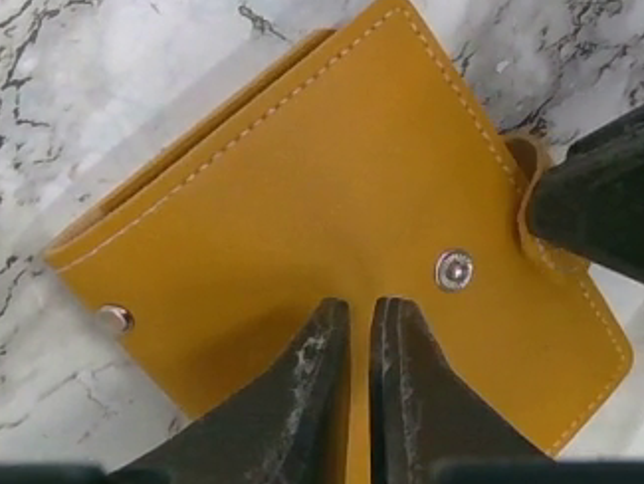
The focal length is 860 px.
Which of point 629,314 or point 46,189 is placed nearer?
point 46,189

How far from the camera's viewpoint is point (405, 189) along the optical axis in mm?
169

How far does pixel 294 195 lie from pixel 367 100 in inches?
0.91

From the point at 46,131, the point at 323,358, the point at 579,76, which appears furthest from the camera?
the point at 579,76

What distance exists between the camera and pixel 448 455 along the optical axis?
8.1 centimetres

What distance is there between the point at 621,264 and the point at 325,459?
3.15 inches

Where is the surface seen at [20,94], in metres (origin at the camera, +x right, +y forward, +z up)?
(-0.052, 0.155, 0.026)

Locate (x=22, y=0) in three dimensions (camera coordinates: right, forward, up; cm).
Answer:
(-5.1, 15.2, 4.2)

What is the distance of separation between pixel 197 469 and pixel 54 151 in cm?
9.5

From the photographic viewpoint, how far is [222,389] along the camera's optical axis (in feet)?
0.542

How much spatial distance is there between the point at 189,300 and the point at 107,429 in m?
0.032

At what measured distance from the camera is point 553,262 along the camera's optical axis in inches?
7.04

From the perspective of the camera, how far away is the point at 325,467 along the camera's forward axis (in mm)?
103

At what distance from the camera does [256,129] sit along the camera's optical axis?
0.517 ft

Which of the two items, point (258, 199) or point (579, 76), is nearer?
point (258, 199)

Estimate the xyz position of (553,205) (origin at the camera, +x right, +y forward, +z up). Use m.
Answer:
(0.044, 0.159, 0.007)

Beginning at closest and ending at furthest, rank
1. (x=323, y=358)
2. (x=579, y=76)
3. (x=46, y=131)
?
(x=323, y=358) < (x=46, y=131) < (x=579, y=76)

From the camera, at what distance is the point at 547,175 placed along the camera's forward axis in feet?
0.525

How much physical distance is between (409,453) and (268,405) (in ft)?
0.066

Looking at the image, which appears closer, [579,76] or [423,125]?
[423,125]

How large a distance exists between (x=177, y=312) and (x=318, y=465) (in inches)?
2.85

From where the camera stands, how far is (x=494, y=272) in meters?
0.178

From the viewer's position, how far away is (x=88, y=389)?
167 mm
